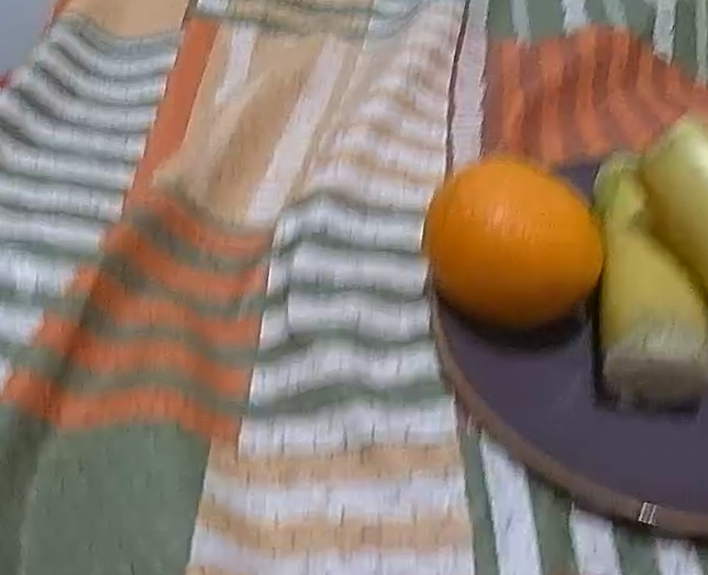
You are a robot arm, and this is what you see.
Can you tell how far the point at 395,572 is from the camera?
1. 0.175 meters 2. 0.360 meters 3. 1.536 meters 4. 0.744 meters
1
Please tell me the depth of the point at 650,508 as seen from the camera.
1. 0.076 meters 2. 0.165 meters
2
For this image, is the point at 187,251 less than 0.2 meters away from the camera?
1. Yes 2. No
2
Camera distance of the point at 157,522?
1. 0.181 meters 2. 0.088 meters
1
Under 0.25 meters from the camera, the point at 522,516?
1. Yes 2. No
1
I want to know how far the point at 115,81 is from the camera.
1. 0.381 meters 2. 1.677 meters 3. 0.799 meters
1
I'd like the distance from the camera to the point at 40,477.
1. 0.073 meters 2. 0.120 meters 3. 0.198 meters
3
